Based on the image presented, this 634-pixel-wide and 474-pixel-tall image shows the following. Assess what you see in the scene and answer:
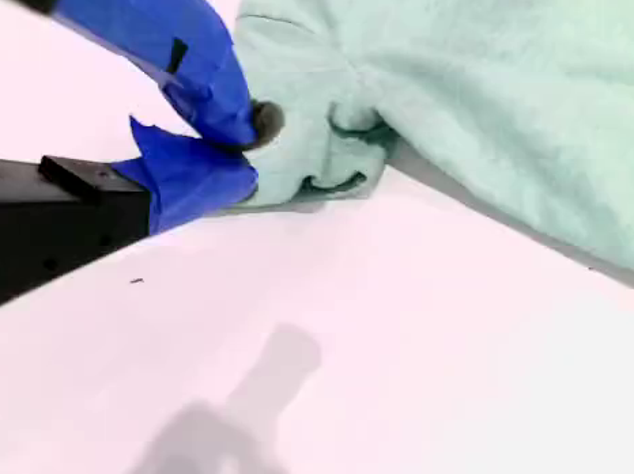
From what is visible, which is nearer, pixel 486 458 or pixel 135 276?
pixel 486 458

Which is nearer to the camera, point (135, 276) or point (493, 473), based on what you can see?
point (493, 473)

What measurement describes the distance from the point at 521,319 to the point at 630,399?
0.028 m

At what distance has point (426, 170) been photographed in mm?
169

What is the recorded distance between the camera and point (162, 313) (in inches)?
7.18

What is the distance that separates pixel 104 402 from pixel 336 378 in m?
0.081

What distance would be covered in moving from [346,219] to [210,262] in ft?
0.165

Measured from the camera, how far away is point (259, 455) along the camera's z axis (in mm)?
147

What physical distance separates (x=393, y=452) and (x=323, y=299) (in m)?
0.047

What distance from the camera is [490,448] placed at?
12.9 centimetres

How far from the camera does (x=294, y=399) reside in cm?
15.1

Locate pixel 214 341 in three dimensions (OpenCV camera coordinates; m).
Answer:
(-0.033, 0.033, 0.170)

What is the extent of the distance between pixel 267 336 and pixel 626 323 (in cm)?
9.3

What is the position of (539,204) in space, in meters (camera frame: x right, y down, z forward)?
(0.056, -0.008, 0.139)

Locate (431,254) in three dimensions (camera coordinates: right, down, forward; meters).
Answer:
(0.032, 0.005, 0.157)

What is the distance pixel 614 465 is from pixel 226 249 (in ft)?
0.403

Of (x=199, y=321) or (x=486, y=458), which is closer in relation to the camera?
(x=486, y=458)

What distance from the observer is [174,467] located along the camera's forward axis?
154 mm

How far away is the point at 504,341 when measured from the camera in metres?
0.139

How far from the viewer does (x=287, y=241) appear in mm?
177

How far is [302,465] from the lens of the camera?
14.2 centimetres
